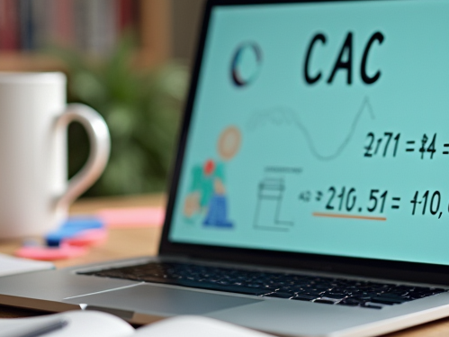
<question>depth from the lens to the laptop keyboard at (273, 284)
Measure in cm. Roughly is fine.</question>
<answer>It's roughly 91 cm from the lens.</answer>
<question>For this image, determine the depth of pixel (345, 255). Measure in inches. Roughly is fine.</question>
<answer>It's 37 in away.</answer>
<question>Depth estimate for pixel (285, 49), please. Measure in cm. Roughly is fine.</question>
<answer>It's roughly 105 cm from the lens.</answer>
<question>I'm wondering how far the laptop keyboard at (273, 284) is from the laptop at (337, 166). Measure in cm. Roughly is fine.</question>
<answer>That's roughly 11 cm.</answer>
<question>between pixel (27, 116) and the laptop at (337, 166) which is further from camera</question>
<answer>Pixel (27, 116).</answer>
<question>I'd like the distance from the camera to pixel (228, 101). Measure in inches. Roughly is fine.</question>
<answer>Maybe 42 in.</answer>
